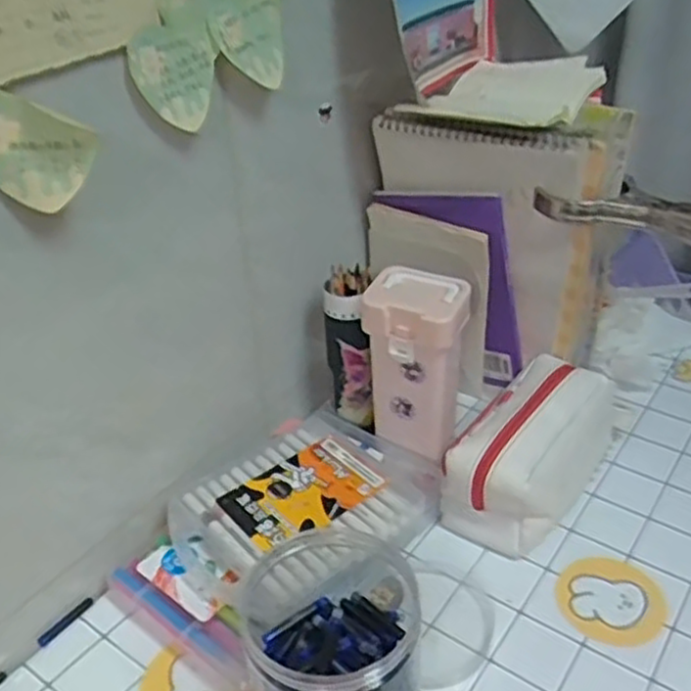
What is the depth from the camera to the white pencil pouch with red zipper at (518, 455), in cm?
64.8
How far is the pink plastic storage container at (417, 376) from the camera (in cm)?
65.5
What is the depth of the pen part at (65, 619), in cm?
55.6
